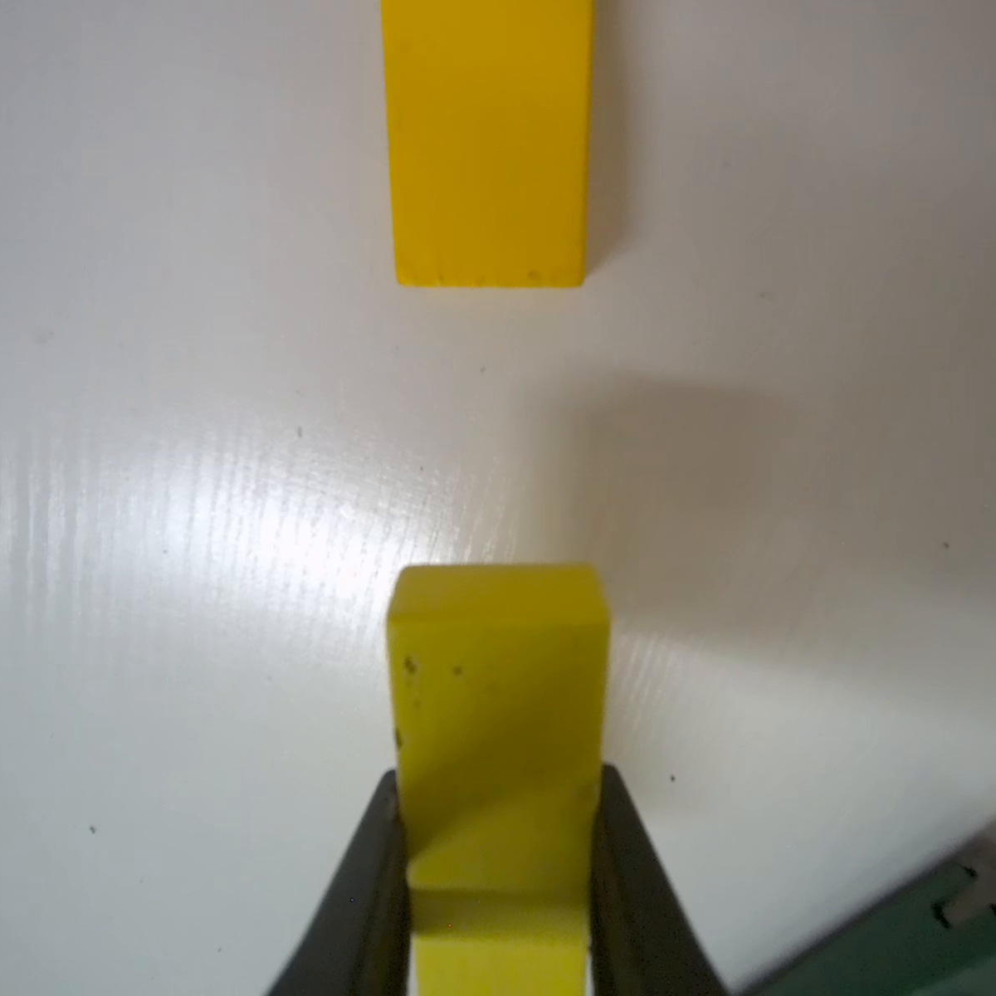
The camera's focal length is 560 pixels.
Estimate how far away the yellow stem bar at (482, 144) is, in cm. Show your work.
Physical size ≈ 2.8 cm
Endpoints: (388, 144), (589, 144)
Size in the image = 589 - 388 = 201 px
Depth = focal length * physical size / size in the image = 560 * 2.8 / 201 = 7.8 cm
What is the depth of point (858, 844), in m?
0.13
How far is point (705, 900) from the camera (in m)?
0.14
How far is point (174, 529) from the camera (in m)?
0.12
